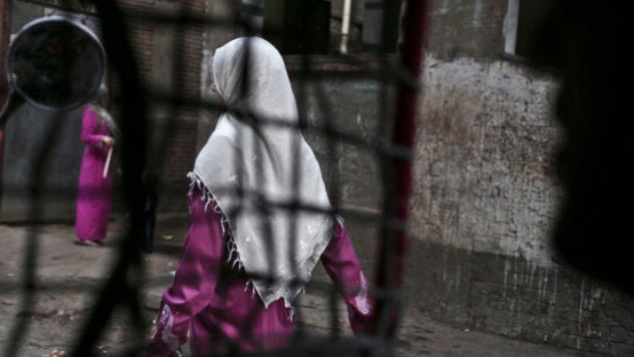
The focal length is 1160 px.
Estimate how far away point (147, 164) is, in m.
2.955
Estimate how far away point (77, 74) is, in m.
2.999
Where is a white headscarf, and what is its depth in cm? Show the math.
Pixel: (264, 172)
Endpoints: (239, 39), (290, 304)
Size in the image = √((290 - 239)² + (304 - 39)²) = 270 px
True size ≈ 85.0 cm
Depth = focal length × true size / size in the image = 1160 × 85.0 / 270 = 365.2 cm
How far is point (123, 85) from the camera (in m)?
2.892
